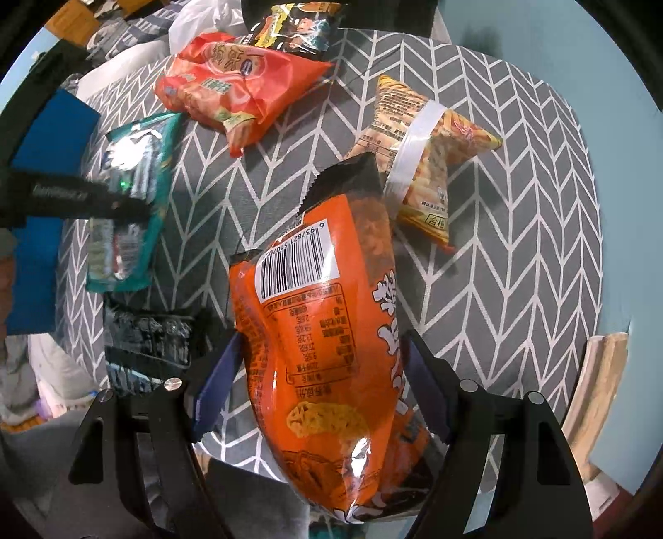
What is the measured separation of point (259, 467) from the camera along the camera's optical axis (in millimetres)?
224

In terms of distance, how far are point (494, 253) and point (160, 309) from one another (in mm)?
357

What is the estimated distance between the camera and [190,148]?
0.26m

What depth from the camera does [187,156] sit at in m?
0.26

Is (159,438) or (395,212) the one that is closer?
(159,438)

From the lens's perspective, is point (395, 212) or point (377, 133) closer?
point (377, 133)

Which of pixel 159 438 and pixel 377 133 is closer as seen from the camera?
pixel 159 438

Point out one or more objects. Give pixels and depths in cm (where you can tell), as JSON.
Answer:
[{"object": "dark foil packet", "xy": [145, 344]}, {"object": "red-orange snack bag", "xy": [235, 91], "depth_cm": 21.1}, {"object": "orange snack bag", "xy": [327, 331]}, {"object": "yellow-orange bag", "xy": [419, 157], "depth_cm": 14.7}]

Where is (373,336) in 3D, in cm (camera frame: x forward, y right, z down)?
(9.0, 1.9, 2.5)

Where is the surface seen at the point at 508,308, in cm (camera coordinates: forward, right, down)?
(20.0, 18.4, 3.9)

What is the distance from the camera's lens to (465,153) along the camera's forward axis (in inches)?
6.54

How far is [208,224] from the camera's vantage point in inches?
9.69

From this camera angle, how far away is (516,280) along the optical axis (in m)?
0.20

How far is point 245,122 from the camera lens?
0.21 m

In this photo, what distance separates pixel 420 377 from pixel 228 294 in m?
0.20

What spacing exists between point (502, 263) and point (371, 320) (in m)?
0.20

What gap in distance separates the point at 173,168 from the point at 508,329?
415mm

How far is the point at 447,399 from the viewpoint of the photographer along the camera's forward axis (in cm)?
6.7
